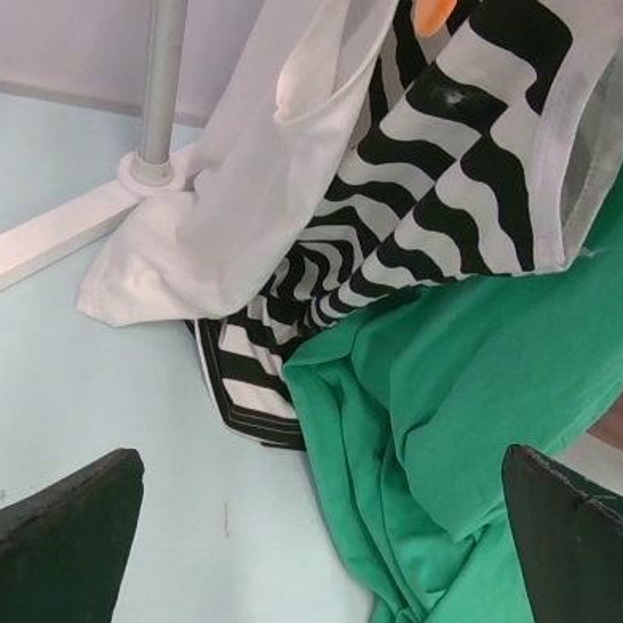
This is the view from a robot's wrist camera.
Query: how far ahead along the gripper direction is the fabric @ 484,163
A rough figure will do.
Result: about 0.14 m
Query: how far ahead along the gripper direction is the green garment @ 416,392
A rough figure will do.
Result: about 0.16 m
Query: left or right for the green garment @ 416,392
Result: right
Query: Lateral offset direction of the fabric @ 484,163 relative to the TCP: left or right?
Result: right
